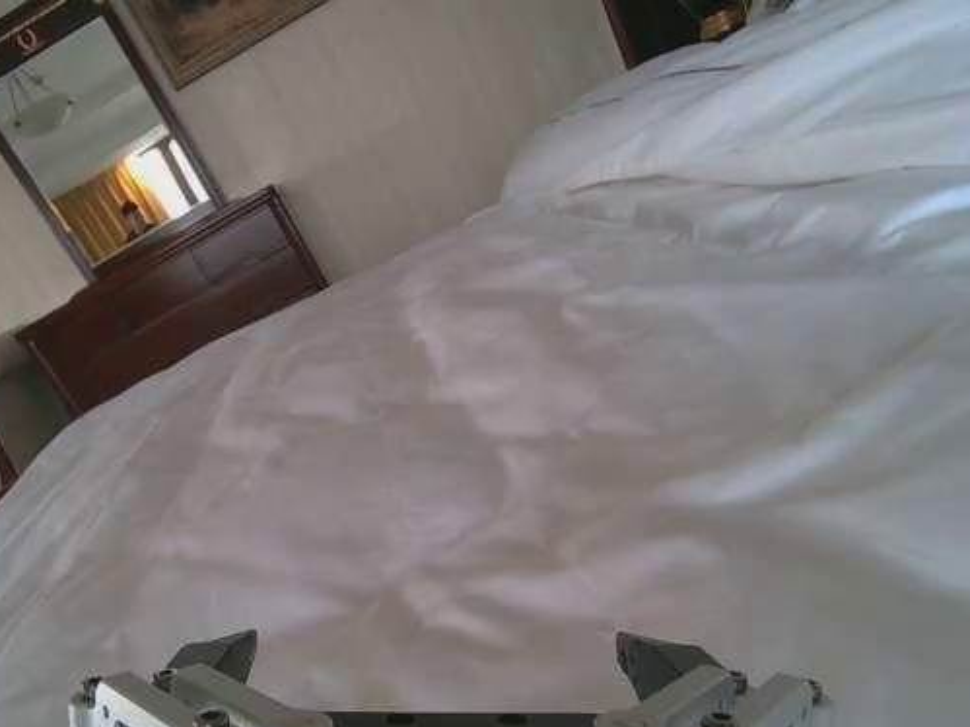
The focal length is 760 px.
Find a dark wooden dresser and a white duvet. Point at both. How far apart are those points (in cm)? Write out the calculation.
Dark wooden dresser: pixel (226, 271), depth ≈ 294.4 cm
White duvet: pixel (702, 393), depth ≈ 42.4 cm
Offset across the image ≈ 112.5 cm
Depth offset = 294.4 - 42.4 = 252.0 cm
Straight-line distance = √(offset across the image² + depth offset²) = √(112.5² + 252.0²) = 276.0 cm
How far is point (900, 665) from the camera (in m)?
0.22
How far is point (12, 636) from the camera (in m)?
0.58
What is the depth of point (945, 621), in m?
0.23
